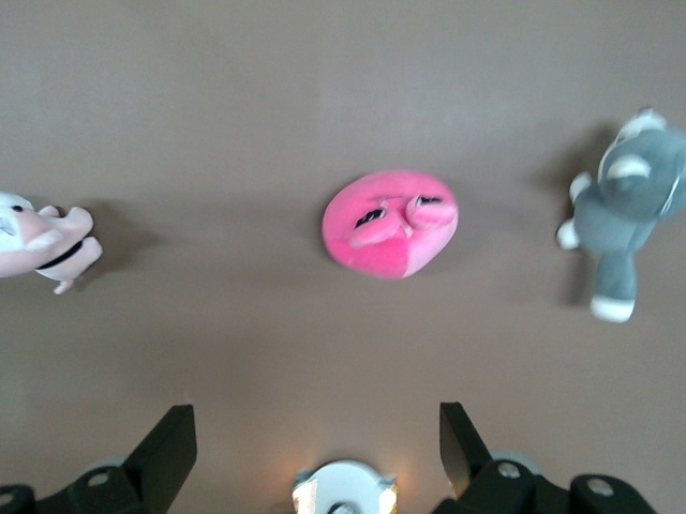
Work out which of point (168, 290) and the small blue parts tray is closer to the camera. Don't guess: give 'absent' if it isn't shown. absent
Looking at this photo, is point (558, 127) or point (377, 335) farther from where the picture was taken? Point (377, 335)
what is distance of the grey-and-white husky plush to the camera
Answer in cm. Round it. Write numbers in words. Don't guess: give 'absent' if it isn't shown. Fifty-two centimetres
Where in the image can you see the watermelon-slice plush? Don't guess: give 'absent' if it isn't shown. absent
